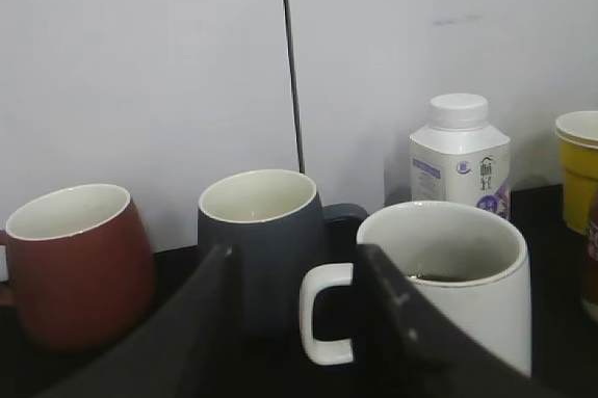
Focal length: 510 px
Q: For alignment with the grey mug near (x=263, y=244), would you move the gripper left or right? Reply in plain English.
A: For alignment with the grey mug near (x=263, y=244), the direction of travel is left.
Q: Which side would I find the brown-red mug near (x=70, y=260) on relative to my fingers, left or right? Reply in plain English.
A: For alignment with the brown-red mug near (x=70, y=260), the direction of travel is left.
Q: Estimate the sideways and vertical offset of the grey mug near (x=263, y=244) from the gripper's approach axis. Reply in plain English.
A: The alignment correction needed for the grey mug near (x=263, y=244) in the tool frame is 15 mm left and 88 mm down.
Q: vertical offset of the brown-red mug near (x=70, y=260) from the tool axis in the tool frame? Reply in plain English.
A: The gripper's vertical error to the brown-red mug near (x=70, y=260), expressed in its own frame, is 101 mm down.
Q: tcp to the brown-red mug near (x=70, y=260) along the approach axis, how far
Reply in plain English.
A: Projected onto the approach axis, the distance from the fingertips to the brown-red mug near (x=70, y=260) comes to 165 mm.
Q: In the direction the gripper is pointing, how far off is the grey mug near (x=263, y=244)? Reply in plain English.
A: In the gripper's forward direction, the gap from the tips to the grey mug near (x=263, y=244) measures 161 mm.
